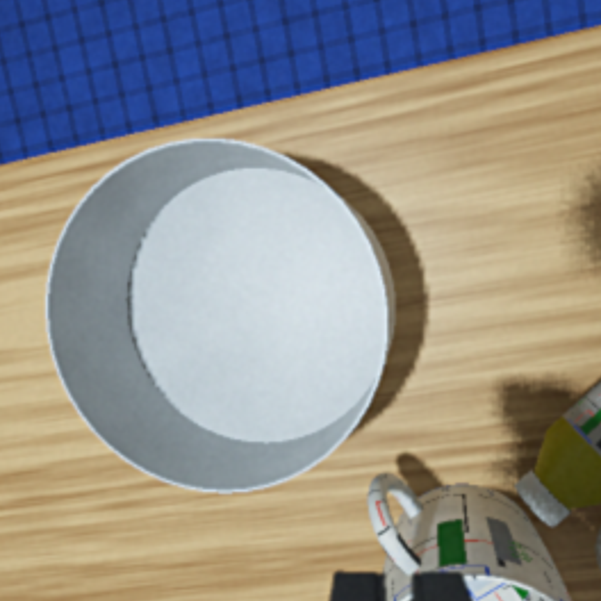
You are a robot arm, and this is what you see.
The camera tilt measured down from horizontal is 78 deg.
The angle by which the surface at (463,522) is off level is 88 deg.
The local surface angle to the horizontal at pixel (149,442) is 90 deg.
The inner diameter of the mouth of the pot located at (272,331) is 0.164 meters.
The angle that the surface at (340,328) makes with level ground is 0 deg.
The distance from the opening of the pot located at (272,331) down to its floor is 0.077 meters.
